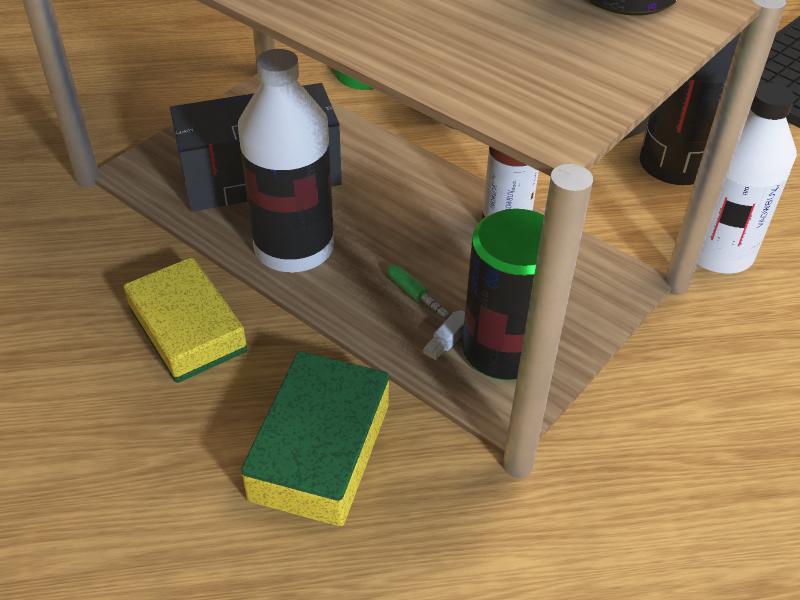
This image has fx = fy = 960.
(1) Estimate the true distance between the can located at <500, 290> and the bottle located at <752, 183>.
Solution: The distance is about 0.242 metres.
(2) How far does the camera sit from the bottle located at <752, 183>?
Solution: 0.749 metres.
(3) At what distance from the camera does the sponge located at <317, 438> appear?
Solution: It's roughly 0.650 metres from the lens.
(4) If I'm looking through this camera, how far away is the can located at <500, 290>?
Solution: Approximately 0.657 metres.
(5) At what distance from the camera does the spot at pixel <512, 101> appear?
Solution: I'd say 0.536 metres.
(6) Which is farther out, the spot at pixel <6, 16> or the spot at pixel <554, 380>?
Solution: Farther: the spot at pixel <6, 16>
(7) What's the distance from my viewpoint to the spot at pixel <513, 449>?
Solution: It's 0.656 metres away.
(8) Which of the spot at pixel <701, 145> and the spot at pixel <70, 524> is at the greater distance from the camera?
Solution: The spot at pixel <701, 145>, I'd say.
